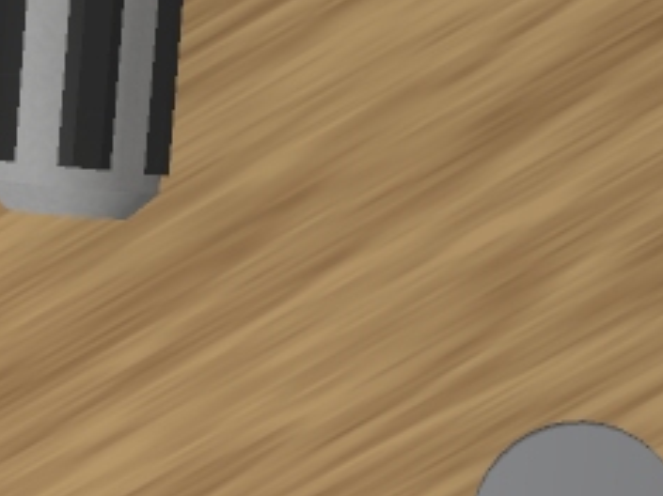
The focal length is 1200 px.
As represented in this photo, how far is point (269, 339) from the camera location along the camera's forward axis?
140mm

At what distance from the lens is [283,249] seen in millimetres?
139

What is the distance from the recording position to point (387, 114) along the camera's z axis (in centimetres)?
13.8

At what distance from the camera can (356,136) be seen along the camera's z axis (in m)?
0.14

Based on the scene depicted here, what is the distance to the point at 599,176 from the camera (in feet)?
0.45

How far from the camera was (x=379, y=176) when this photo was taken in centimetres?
13.8

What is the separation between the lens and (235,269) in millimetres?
140
